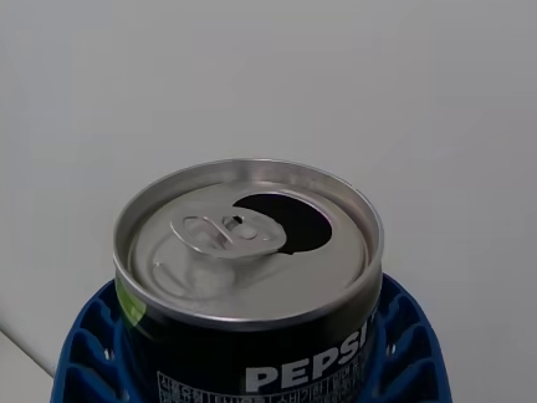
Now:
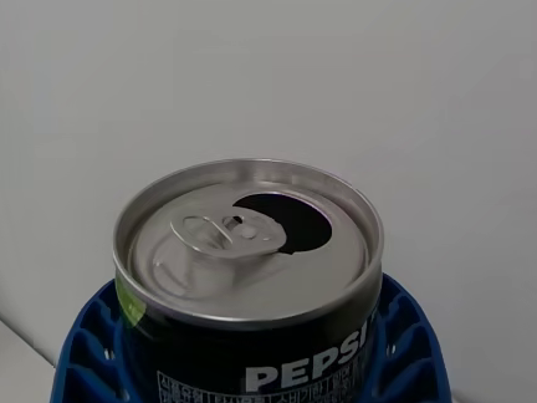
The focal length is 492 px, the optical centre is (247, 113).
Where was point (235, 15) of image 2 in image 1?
[210, 47]
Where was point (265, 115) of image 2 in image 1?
[233, 135]
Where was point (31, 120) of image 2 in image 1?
[21, 125]
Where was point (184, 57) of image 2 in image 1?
[164, 80]
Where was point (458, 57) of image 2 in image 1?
[393, 98]
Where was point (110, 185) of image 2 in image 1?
[92, 190]
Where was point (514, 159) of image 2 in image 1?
[435, 185]
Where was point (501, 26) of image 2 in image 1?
[427, 75]
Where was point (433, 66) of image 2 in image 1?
[373, 104]
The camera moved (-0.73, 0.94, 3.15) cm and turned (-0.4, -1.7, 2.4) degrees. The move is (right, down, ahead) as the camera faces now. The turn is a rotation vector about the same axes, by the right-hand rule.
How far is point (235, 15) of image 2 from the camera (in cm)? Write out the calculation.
In image 1: (210, 47)
Lens distortion: small
With the camera's turn undone = (210, 47) rotated by (0.4, 1.7, -2.4) degrees = (222, 45)
Parallax in y = 45 − 15 = 30 px
Pixels from centre = 45 − 113 = -68 px
Depth = (focal length × move down − pixels from centre × move ahead) ÷ parallax = (492 × 0.94 − (-68) × 3.15) ÷ 30 = (462.48 − (-214.2)) ÷ 30 = 676.68 ÷ 30 = 22.6 cm
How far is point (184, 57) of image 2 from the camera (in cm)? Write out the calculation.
In image 1: (164, 80)
Lens distortion: small
With the camera's turn undone = (164, 80) rotated by (0.4, 1.7, -2.4) degrees = (178, 80)
Parallax in y = 80 − 57 = 23 px
Pixels from centre = 80 − 113 = -33 px
Depth = (focal length × move down − pixels from centre × move ahead) ÷ parallax = (492 × 0.94 − (-33) × 3.15) ÷ 23 = (462.48 − (-103.95)) ÷ 23 = 566.43 ÷ 23 = 24.6 cm
